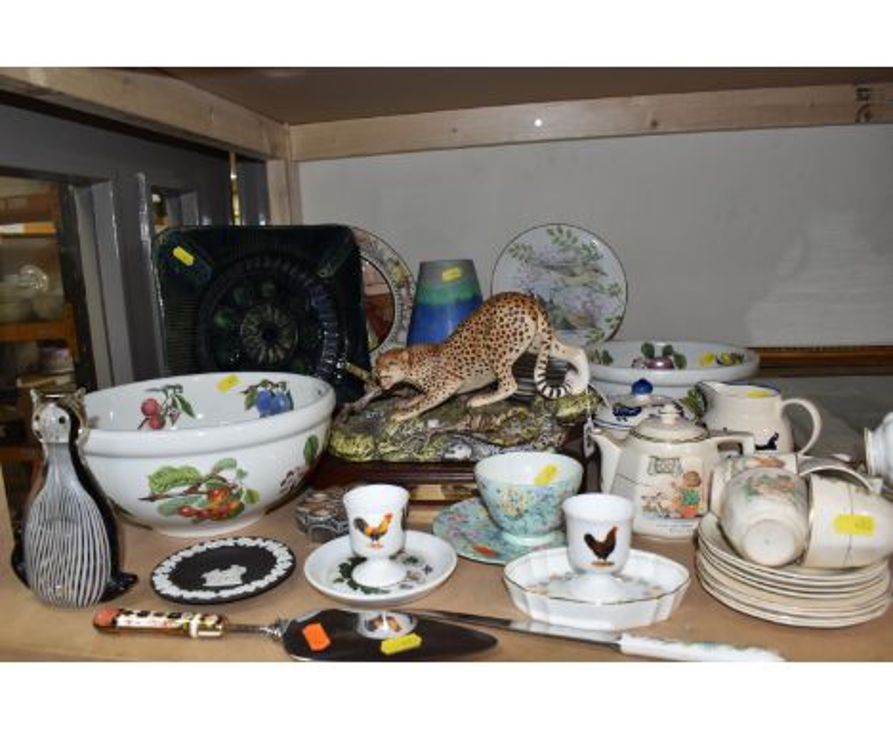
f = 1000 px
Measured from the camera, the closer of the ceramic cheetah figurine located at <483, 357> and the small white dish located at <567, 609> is the small white dish.
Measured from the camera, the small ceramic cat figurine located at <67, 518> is 27.4 inches away.
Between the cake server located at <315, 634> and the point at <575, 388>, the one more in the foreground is the cake server located at <315, 634>.
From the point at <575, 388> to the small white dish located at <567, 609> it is 11.3 inches.
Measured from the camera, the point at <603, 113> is 44.4 inches away.
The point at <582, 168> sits 46.5 inches from the camera.
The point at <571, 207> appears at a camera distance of 46.8 inches.
